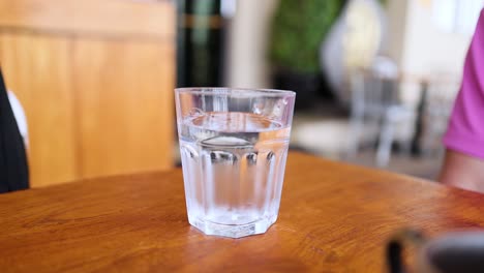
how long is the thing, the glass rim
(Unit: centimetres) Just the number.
8.1
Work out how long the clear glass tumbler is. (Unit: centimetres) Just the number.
10.0
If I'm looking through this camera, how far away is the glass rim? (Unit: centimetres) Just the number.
44.2
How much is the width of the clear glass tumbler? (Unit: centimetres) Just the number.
7.1
